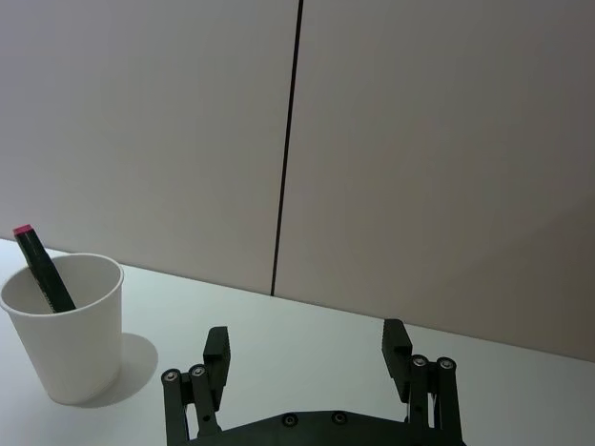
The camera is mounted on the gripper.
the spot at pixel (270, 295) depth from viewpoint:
20.1 inches
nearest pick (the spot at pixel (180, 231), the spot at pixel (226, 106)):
the spot at pixel (226, 106)
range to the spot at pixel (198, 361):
16.2 inches
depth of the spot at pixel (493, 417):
16.1 inches
